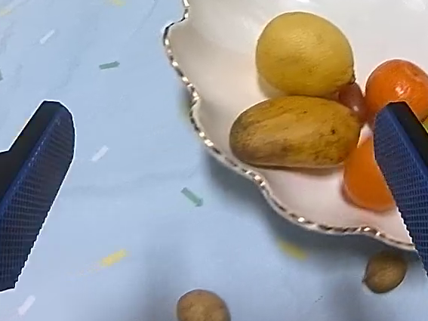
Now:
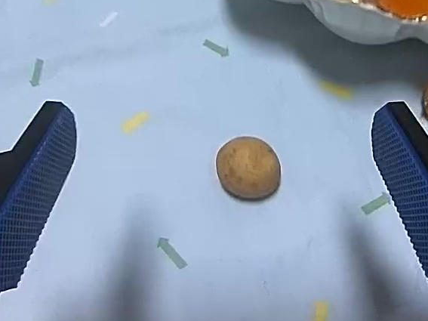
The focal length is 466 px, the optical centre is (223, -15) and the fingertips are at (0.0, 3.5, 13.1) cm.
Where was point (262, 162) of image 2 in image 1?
[213, 316]
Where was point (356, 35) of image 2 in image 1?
[310, 223]
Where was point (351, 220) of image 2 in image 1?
out of view
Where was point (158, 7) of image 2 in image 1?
[144, 149]
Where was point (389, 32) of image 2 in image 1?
[342, 225]
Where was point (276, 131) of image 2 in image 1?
[231, 285]
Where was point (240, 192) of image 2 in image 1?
out of view
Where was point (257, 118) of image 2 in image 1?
[216, 271]
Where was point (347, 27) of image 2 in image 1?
[303, 216]
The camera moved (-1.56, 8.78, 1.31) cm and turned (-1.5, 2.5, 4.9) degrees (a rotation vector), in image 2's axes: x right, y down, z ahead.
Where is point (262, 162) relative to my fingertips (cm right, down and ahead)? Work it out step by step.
Same point in image 1: (213, 316)
Lens distortion: too large to triangulate
Estimated depth ≈ 17.9 cm
Right of the camera ≈ 1.6 cm
Down from the camera ≈ 7.2 cm
From the fingertips = (right, down, depth) − fingertips = (1.6, 7.2, 17.9) − (0.0, 3.5, 13.1) = (1.6, 3.7, 4.8) cm
Between the fingers? no
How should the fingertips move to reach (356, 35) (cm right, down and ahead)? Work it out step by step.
Same point in image 1: (310, 223)
Lens distortion: too large to triangulate
Estimated depth ≈ 19.8 cm
Right of the camera ≈ 5.9 cm
Down from the camera ≈ 2.2 cm
From the fingertips = (right, down, depth) − fingertips = (5.9, 2.2, 19.8) − (0.0, 3.5, 13.1) = (5.9, -1.3, 6.7) cm
Between the fingers? no
